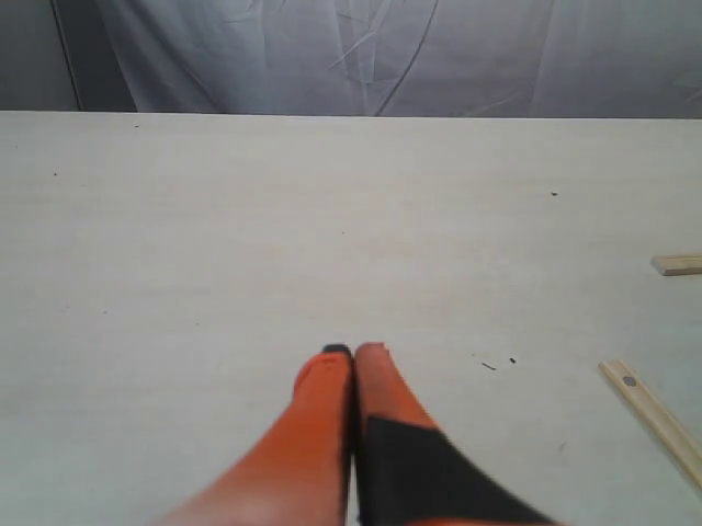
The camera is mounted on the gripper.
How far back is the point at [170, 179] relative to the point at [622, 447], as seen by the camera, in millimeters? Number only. 219
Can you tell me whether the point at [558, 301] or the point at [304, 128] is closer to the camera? point at [558, 301]
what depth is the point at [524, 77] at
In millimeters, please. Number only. 795
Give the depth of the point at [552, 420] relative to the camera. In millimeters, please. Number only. 317
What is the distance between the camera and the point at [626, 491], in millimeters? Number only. 283
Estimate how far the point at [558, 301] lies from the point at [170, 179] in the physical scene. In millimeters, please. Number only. 365
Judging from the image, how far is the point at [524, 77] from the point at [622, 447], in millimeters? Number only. 613
